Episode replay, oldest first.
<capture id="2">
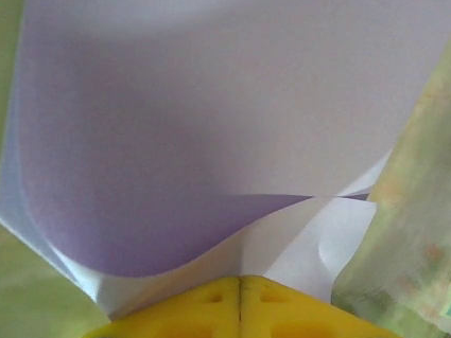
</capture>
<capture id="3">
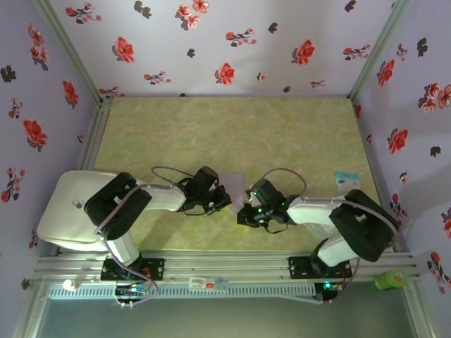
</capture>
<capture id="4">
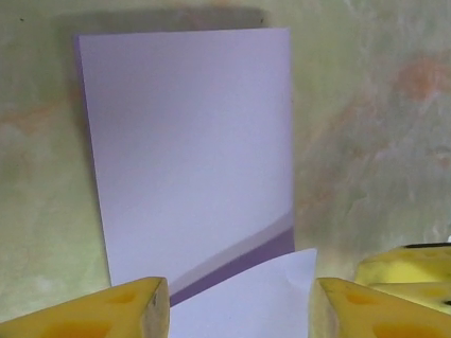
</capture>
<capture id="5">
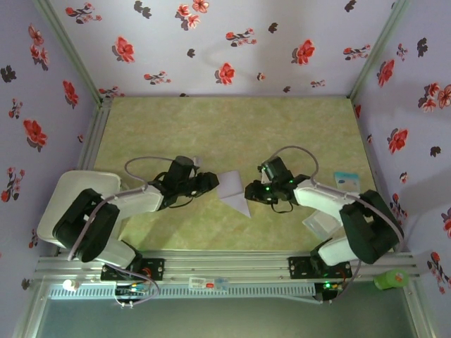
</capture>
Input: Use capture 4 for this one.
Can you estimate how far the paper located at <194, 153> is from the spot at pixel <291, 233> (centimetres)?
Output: 8.2 cm
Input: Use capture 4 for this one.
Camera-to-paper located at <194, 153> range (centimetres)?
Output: It's about 16.8 cm away.
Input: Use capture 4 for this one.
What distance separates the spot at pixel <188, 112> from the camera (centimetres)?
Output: Depth: 16.3 cm.
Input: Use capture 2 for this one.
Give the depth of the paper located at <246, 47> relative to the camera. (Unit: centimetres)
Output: 6.7 cm from the camera.
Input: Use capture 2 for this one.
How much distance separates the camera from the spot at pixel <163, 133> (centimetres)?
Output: The spot at pixel <163, 133> sits about 6.3 cm away.
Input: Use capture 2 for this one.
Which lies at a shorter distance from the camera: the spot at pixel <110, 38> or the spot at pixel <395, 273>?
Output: The spot at pixel <110, 38> is closer to the camera.
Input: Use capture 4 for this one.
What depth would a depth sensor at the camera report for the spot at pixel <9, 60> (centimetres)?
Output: It's roughly 11.5 cm from the lens.
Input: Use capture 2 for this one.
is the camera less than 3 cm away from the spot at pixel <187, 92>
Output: No.
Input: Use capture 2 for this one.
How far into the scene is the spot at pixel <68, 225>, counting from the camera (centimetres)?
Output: The depth is 5.9 cm.
